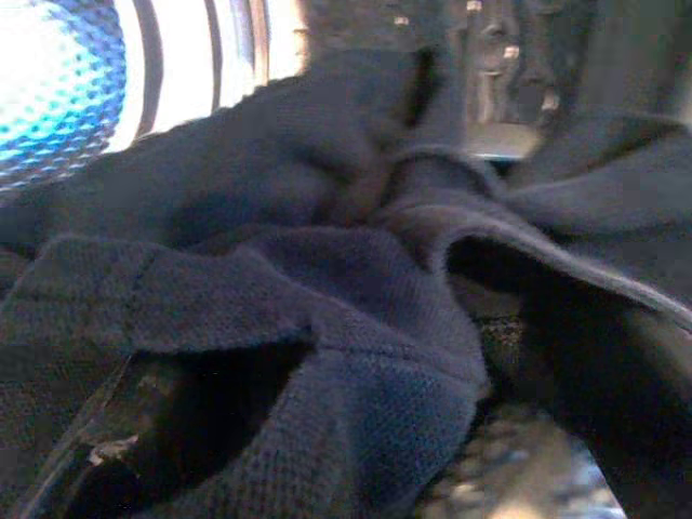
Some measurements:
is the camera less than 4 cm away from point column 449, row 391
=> no
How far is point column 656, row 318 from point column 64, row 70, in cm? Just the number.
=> 47.4
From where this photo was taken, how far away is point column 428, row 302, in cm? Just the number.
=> 6.4
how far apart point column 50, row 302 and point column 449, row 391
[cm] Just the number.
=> 5.7
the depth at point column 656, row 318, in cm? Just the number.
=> 6.2
